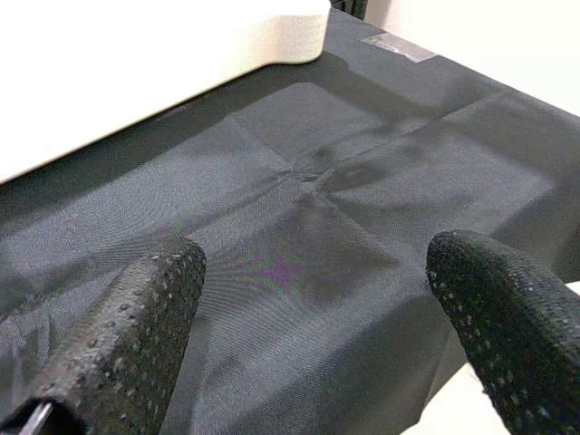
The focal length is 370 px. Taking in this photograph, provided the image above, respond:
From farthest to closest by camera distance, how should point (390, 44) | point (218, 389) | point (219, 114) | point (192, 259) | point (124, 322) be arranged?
1. point (390, 44)
2. point (219, 114)
3. point (218, 389)
4. point (192, 259)
5. point (124, 322)

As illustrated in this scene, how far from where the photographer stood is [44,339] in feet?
0.477

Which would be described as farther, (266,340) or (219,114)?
(219,114)

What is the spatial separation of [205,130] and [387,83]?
6.56 inches

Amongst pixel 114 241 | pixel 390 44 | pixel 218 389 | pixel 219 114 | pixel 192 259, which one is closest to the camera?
pixel 192 259

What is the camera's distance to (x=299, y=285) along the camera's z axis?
171mm

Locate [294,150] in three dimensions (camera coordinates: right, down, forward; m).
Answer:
(0.001, -0.043, 0.241)

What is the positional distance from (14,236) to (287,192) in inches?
5.52

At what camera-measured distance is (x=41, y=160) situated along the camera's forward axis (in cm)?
20.1

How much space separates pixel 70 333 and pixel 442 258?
8.2 centimetres

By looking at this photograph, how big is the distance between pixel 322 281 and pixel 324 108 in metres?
0.156

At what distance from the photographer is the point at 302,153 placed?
24.0 cm

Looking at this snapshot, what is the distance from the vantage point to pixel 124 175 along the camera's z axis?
0.703 ft

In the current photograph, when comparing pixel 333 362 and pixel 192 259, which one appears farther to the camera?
pixel 333 362

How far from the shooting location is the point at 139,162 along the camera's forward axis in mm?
223

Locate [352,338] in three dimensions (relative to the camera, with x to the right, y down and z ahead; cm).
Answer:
(2.5, 5.2, 15.7)

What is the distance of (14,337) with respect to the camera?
0.477ft

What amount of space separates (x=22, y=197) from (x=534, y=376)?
23.5cm

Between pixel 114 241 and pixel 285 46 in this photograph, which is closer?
pixel 114 241

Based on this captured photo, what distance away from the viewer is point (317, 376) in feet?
0.479

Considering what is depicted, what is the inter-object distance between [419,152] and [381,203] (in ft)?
0.206

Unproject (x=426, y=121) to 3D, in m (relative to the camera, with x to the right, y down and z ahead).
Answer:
(0.101, -0.072, 0.278)

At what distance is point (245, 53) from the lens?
0.280 metres
